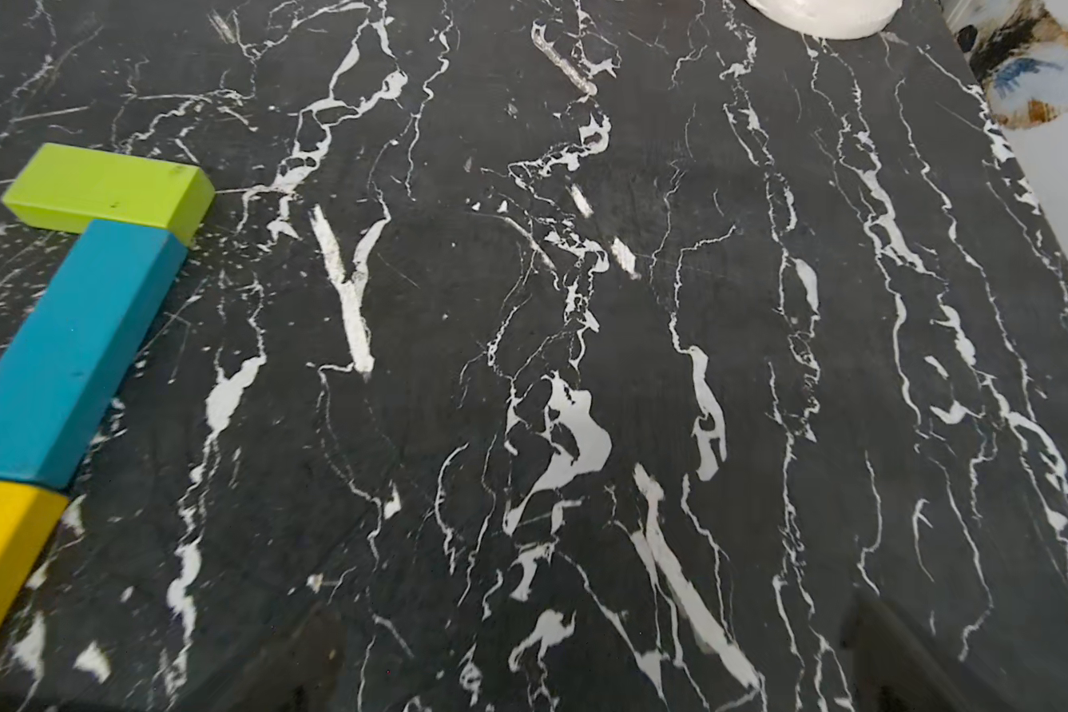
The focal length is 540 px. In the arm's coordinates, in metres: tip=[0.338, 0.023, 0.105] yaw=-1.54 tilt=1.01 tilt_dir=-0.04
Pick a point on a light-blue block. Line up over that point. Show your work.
Light-blue block: at (33, 416)
Spot straight below the gripper: (561, 642)
Gap right in the image: about -0.169 m
Gap up in the image: about 0.054 m
Image right, in the arm's axes = (cos(yaw), sin(yaw)) = (cos(-1.54), sin(-1.54)) = (0.031, -1.000)
Image up, in the arm's axes = (-sin(yaw), cos(yaw)) = (1.000, 0.031)
Move = gap right * image right + gap up * image up = -0.169 * (0.031, -1.000) + 0.054 * (1.000, 0.031) = (0.049, 0.171) m
Target = tip + move = (0.338, 0.023) + (0.049, 0.171) = (0.387, 0.194) m
Distance to move = sqrt(0.049^2 + 0.171^2) = 0.178 m
Lined up to begin with (within 0.02 m)? 0.178 >= 0.02, so no
